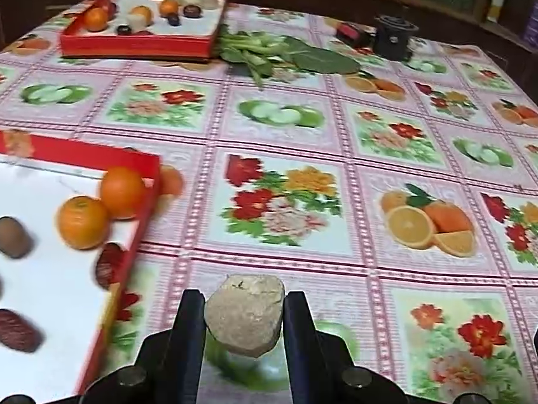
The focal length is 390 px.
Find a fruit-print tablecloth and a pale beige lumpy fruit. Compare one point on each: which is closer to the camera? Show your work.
Fruit-print tablecloth: pixel (376, 153), depth ~ 33.1 cm
Pale beige lumpy fruit: pixel (245, 324), depth ~ 11.4 cm
Compare the depths: 11.4 < 33.1
Closer: pale beige lumpy fruit
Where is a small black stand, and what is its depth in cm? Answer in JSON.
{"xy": [395, 36], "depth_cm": 50.7}
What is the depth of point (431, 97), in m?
0.449
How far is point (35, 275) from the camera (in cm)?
19.4
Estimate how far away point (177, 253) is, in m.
0.227
